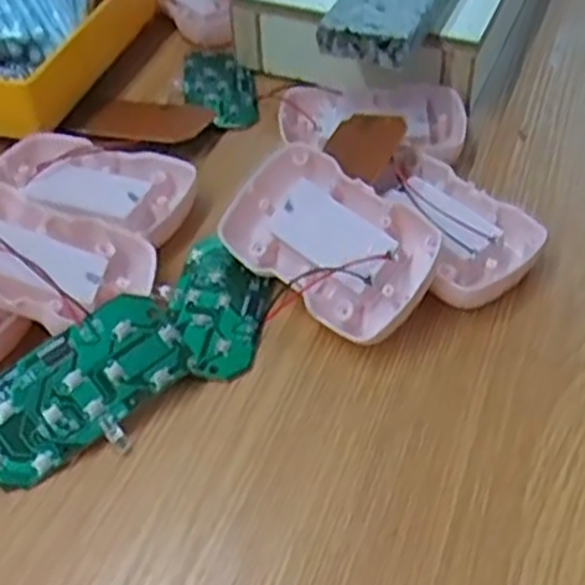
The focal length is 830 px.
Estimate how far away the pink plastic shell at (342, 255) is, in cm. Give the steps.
Edges: (240, 187), (418, 304)
Actual size ≈ 8.4 cm
Size in pixels = √((418 - 240)² + (304 - 187)²) = 213 px
Depth = focal length · actual size / size in pixels = 830 · 8.4 / 213 = 32.7 cm
